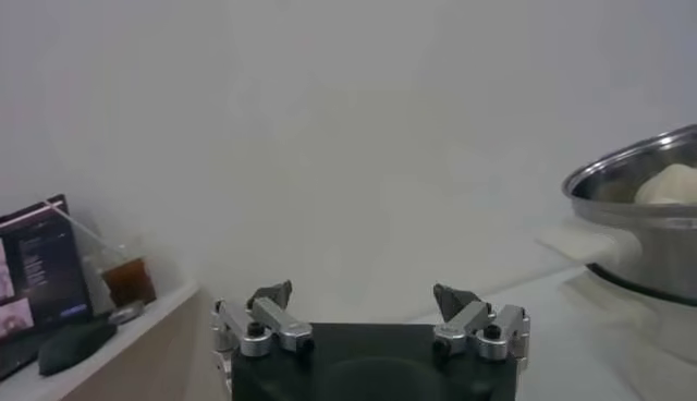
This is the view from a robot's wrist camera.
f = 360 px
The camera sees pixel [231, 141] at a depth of 668 millimetres.
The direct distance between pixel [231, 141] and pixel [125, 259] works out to 292 millimetres.
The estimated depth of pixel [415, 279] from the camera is 679 millimetres.
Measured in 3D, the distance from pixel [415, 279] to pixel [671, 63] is 555 millimetres.
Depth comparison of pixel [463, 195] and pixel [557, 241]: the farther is pixel [463, 195].
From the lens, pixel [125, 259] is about 655 millimetres away.
